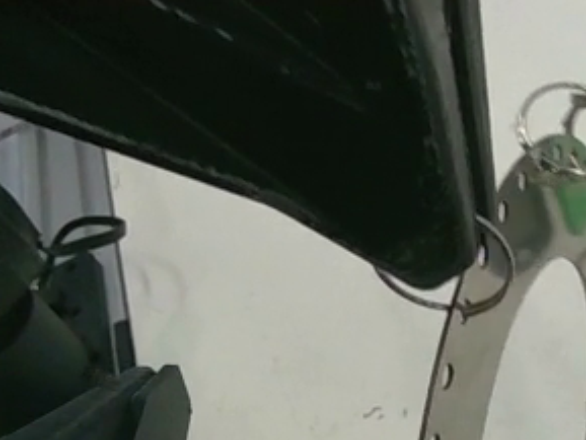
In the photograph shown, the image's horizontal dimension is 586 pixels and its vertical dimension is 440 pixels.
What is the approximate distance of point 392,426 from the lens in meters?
0.387

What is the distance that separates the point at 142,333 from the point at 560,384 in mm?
238

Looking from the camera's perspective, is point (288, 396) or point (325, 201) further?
point (288, 396)

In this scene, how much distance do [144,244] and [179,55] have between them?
0.453 metres

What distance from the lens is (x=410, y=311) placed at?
1.412 ft

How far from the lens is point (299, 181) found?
4.69 inches

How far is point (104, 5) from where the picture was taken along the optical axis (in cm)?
10.5

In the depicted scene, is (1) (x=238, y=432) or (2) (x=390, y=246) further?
(1) (x=238, y=432)

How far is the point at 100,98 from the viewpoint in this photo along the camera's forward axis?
0.374ft

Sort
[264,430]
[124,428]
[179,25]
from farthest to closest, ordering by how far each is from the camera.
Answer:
1. [264,430]
2. [124,428]
3. [179,25]

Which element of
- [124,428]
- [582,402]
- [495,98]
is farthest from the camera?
[495,98]

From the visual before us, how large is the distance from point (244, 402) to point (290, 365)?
2.9 centimetres

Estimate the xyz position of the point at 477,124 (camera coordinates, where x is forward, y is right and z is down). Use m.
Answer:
(0.117, 0.025, -0.013)

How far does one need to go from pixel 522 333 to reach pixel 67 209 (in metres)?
0.339

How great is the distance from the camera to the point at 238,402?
0.435m

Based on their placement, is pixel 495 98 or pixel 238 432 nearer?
pixel 238 432

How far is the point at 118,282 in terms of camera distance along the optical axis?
538 mm

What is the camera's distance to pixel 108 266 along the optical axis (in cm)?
55.3

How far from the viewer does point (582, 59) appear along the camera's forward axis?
511 millimetres

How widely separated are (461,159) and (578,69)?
16.82 inches

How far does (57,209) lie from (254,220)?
16.0 centimetres

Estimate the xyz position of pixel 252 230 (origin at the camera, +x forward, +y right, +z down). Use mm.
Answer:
(523, -22, 7)

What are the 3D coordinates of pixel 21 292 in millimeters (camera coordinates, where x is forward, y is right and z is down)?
(408, -118, 33)
